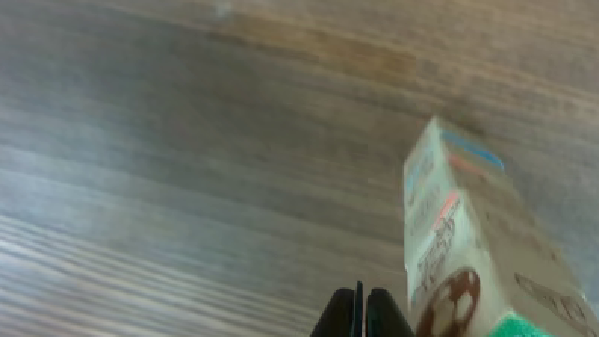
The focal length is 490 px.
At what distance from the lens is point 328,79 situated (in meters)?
0.220

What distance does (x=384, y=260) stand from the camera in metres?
0.243

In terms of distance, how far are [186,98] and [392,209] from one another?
11.0 cm

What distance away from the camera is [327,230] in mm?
244

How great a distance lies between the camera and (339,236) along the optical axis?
244 mm

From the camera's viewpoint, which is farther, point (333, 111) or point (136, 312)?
point (136, 312)

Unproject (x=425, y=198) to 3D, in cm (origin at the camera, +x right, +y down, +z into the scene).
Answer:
(4.1, 1.0, 15.7)

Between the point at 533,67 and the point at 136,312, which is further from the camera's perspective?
the point at 136,312

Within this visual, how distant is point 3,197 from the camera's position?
274mm

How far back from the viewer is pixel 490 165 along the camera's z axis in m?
0.175

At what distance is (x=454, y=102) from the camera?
212 mm

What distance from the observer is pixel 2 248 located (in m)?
0.285

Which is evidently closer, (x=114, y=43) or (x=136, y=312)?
(x=114, y=43)

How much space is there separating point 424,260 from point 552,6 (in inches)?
5.31

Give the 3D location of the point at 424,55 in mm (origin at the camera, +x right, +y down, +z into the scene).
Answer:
(55, -50, 208)

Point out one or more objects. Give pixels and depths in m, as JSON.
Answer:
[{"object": "narrow stacked-cube tower", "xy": [490, 269], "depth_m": 0.092}]

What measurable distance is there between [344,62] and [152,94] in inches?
3.63

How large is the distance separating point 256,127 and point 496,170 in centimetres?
11.2
